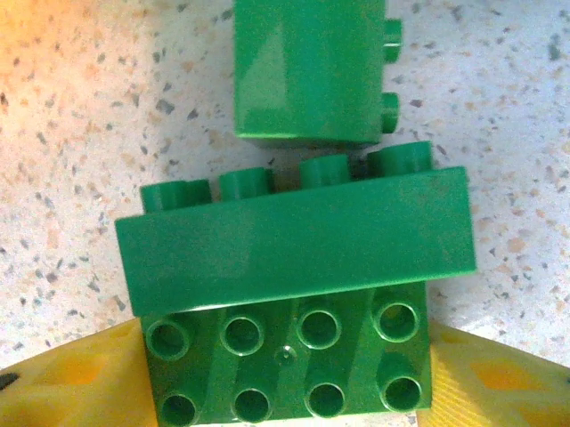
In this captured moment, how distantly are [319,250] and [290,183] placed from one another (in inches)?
1.32

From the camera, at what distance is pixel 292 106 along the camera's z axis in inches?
2.38

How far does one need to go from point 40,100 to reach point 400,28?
0.093m

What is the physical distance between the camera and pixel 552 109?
0.085m

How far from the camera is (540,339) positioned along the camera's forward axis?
0.304ft

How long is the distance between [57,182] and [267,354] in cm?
7.4

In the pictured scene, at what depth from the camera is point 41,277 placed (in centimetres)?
9.9

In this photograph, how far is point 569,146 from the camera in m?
0.086

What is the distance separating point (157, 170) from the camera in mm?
93

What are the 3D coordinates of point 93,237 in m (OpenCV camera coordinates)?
(-0.054, 0.007, 0.096)

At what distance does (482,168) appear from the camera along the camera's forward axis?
8.8 cm

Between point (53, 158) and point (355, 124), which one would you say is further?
point (53, 158)

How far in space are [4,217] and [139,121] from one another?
4.8cm

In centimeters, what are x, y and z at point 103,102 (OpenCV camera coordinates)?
(-4.8, -2.9, 9.1)

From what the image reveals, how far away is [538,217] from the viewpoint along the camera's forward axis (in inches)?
3.50

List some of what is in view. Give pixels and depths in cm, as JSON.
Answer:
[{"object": "green lego", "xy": [294, 257], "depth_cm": 6.2}]

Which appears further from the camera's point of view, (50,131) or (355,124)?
(50,131)
